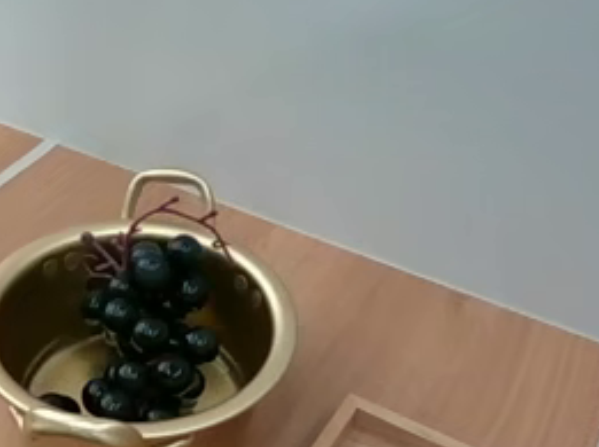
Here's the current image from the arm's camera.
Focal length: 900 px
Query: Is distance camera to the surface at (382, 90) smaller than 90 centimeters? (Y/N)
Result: Y
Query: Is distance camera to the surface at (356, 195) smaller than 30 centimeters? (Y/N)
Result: N
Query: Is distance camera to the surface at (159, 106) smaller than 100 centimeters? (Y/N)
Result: Y
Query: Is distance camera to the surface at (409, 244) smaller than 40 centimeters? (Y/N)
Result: N
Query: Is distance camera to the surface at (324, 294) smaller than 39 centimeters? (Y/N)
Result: N
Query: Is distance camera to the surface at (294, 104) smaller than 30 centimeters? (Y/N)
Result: N
